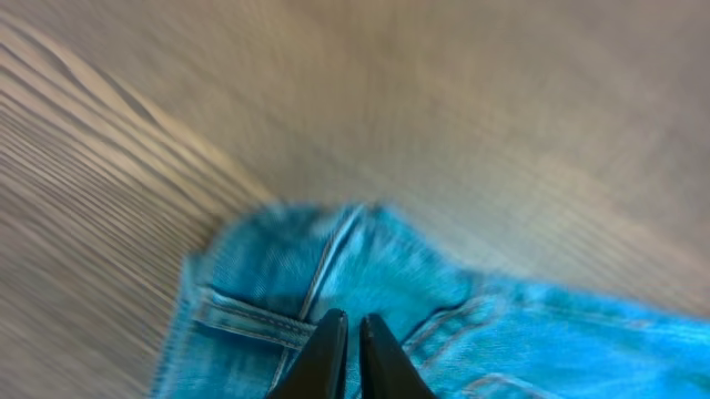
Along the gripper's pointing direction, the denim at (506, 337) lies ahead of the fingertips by 74 millimeters.
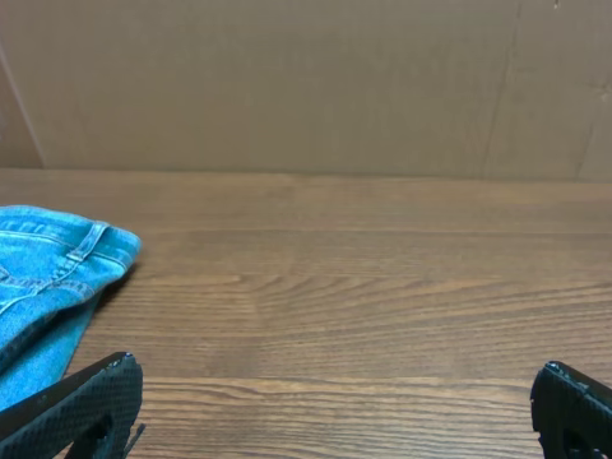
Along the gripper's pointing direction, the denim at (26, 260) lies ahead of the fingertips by 221 millimeters.
